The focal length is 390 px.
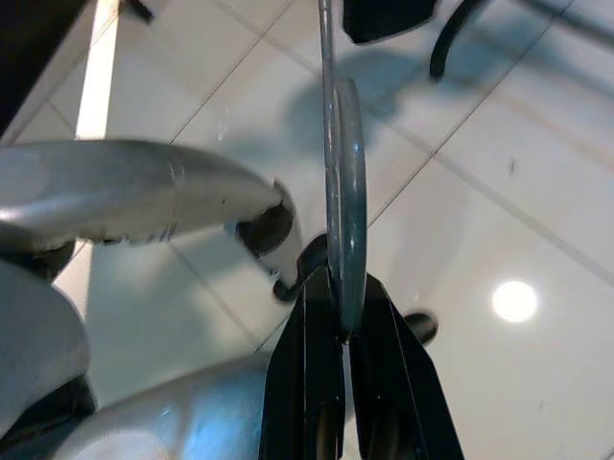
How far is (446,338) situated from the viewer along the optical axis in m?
0.704

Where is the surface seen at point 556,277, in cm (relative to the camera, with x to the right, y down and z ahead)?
(43.6, 9.1, 67.5)

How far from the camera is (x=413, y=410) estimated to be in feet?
0.217

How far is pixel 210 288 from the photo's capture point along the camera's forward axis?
0.868 meters

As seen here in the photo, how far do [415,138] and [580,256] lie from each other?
1.205ft

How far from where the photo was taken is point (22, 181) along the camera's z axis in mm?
289

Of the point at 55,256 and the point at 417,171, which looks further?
the point at 417,171

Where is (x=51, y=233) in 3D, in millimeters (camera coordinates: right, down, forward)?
(-205, 6, 303)

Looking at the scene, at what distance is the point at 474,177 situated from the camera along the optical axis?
741mm

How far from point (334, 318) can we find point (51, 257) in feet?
1.123

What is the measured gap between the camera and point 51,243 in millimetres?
313

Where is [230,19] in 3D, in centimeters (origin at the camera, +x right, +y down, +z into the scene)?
(-20.8, -54.6, 101.1)

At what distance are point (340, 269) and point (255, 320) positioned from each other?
30.70 inches

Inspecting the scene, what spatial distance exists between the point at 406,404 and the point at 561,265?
0.745 meters

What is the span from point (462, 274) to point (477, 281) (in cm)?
2.7

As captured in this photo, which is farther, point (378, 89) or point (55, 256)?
point (378, 89)

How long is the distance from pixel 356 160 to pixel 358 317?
32 millimetres

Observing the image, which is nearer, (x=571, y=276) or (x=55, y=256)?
(x=55, y=256)

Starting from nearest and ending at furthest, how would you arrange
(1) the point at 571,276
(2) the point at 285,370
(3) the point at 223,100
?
1. (2) the point at 285,370
2. (1) the point at 571,276
3. (3) the point at 223,100

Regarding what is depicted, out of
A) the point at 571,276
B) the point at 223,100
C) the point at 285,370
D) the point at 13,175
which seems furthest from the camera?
the point at 223,100

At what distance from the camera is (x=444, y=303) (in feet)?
2.348

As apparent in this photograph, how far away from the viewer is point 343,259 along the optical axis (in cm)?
7.9

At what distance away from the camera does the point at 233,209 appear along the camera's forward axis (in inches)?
17.51
